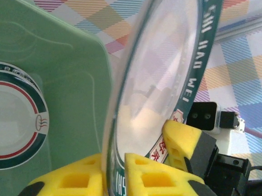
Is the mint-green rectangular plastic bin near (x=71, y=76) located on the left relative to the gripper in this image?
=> yes
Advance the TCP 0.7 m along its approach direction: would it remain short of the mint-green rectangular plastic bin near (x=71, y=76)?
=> no
